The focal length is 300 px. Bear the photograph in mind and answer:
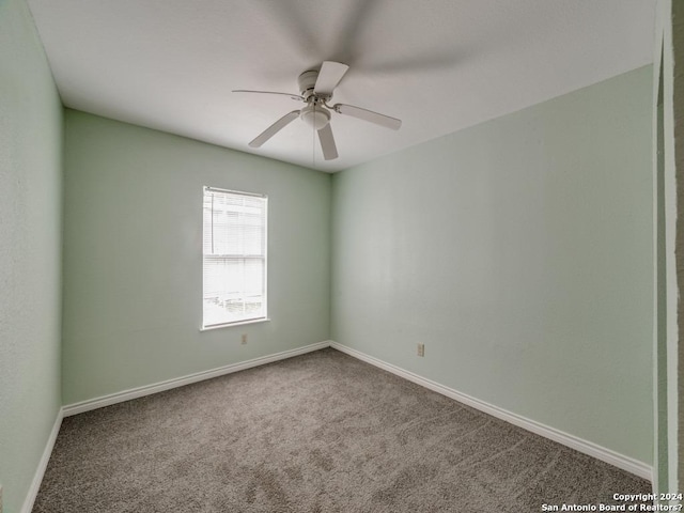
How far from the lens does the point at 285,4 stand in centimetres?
137

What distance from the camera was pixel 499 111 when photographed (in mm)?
2332

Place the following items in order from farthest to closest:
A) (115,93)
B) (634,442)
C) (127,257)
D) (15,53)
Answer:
(127,257), (115,93), (634,442), (15,53)

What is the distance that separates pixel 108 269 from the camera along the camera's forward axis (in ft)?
8.36

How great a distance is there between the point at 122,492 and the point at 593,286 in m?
3.03

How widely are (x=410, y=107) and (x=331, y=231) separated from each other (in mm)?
2129

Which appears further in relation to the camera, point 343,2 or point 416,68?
point 416,68

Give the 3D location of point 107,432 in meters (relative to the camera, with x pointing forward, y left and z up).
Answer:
(2.15, 1.68, -1.26)

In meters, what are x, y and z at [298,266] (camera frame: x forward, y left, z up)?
(3.85, 0.55, -0.13)

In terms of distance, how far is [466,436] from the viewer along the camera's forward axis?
214 centimetres

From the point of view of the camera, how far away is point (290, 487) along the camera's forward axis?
167 centimetres

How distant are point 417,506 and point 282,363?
7.36ft

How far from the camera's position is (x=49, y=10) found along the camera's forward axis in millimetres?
1415

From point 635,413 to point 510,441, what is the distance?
2.42 feet

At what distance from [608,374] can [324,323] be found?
295cm

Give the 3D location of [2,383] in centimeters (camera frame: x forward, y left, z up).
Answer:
(119, 134, -50)

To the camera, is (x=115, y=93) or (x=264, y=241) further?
(x=264, y=241)

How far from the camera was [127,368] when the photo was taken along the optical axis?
2645 mm

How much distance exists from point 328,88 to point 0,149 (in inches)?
57.1

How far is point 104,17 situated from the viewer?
1458mm

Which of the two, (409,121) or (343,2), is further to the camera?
(409,121)

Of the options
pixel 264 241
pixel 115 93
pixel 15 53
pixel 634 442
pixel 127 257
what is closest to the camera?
pixel 15 53

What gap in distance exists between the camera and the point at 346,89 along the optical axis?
2.07 metres
